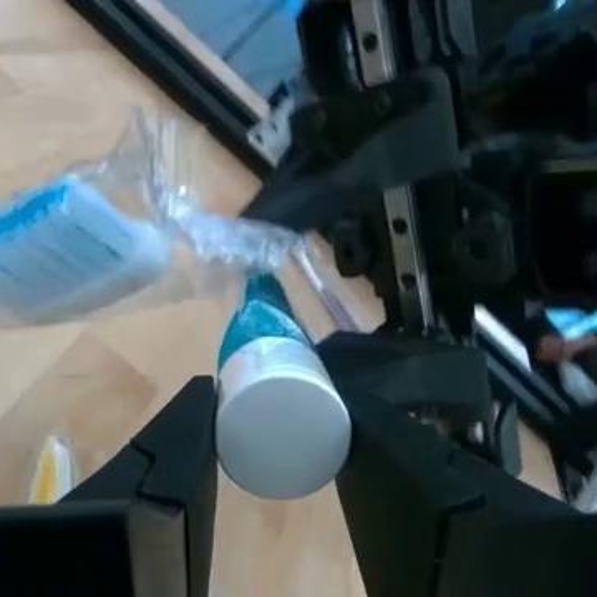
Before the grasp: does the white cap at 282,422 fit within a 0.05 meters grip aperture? Yes
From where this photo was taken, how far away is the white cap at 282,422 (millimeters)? 84 millimeters
